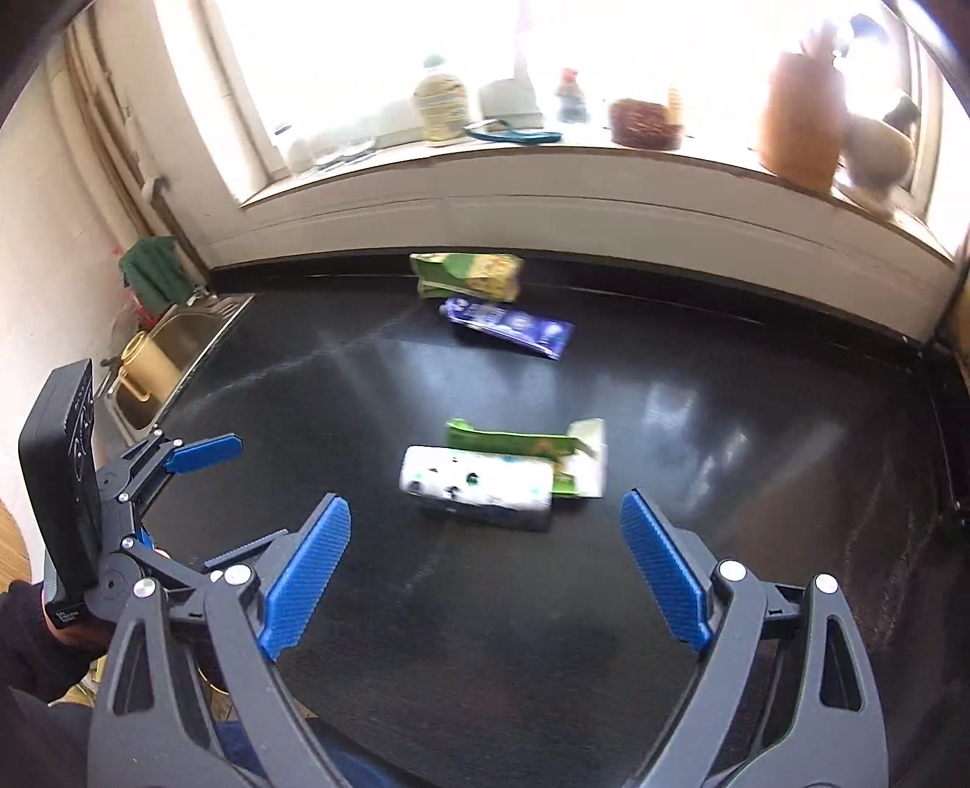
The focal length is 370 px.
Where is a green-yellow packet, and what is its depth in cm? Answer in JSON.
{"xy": [467, 276], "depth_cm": 40.3}
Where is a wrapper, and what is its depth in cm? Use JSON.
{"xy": [479, 482], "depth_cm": 26.4}
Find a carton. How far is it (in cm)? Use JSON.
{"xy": [522, 446], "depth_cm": 27.0}
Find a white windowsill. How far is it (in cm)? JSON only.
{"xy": [546, 158], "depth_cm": 32.1}
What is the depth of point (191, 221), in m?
0.60
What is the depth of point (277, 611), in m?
0.06
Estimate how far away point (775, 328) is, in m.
0.33
